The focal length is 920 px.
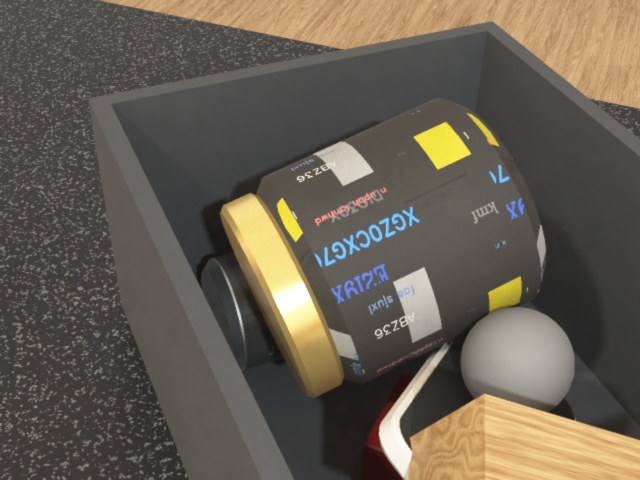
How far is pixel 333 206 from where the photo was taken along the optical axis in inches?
12.28

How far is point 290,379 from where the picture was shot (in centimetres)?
42.6

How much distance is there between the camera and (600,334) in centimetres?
42.0

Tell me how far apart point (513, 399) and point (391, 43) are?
19.3cm

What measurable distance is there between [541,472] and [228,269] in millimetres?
192

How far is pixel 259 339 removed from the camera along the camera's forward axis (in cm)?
40.1

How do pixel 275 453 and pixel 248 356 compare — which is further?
pixel 248 356

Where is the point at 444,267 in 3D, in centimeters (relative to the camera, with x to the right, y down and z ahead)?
(4.2, 0.9, 31.2)

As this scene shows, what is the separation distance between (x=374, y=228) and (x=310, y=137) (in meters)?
0.142

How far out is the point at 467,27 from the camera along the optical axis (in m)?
0.448

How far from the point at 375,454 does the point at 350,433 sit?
0.054 metres

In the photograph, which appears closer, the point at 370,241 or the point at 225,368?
the point at 225,368

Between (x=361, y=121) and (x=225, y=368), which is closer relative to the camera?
(x=225, y=368)

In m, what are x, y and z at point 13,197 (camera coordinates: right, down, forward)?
(-0.178, -0.025, 0.534)

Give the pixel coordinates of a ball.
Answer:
(518, 358)

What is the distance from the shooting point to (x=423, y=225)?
1.017ft

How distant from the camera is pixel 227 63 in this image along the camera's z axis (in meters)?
0.660

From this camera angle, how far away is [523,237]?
318 mm
